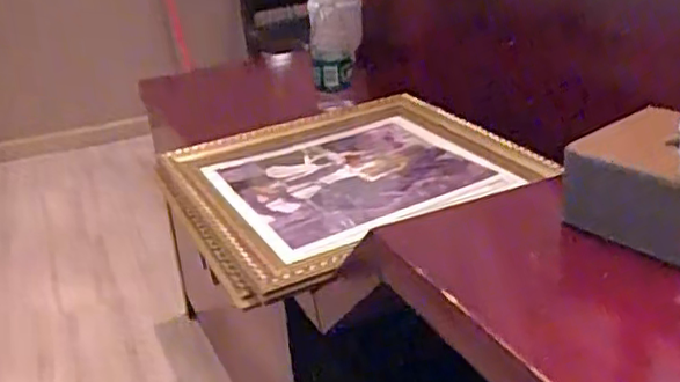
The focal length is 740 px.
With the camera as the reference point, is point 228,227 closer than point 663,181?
No

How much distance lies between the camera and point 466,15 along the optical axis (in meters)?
1.26

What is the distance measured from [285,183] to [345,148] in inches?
7.55

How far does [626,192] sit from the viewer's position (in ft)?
1.82

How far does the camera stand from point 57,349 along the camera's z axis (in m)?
1.69

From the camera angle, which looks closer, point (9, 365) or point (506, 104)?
point (506, 104)

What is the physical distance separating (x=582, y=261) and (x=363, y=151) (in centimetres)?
61.3

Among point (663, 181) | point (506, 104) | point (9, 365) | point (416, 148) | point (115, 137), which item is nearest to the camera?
point (663, 181)

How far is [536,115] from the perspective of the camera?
135.2cm

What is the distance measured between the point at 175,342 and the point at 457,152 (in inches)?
40.27

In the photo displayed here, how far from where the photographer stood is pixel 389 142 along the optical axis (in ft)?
3.85

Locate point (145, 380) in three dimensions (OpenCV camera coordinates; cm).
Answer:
(-41.6, 40.4, 159.6)

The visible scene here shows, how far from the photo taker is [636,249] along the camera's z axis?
0.56 metres

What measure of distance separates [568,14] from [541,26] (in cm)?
6.3

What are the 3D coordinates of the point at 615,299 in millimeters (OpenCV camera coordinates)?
(217, 85, 582)

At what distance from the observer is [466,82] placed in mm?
1415

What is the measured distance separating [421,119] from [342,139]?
13.1cm

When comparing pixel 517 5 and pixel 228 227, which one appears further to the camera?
pixel 517 5

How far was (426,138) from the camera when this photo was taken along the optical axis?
1.16m

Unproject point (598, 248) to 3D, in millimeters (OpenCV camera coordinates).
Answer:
(204, 45, 584)

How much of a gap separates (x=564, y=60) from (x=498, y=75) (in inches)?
7.27

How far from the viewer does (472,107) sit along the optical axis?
1436 millimetres

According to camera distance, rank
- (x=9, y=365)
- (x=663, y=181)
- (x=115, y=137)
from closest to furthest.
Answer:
1. (x=663, y=181)
2. (x=9, y=365)
3. (x=115, y=137)
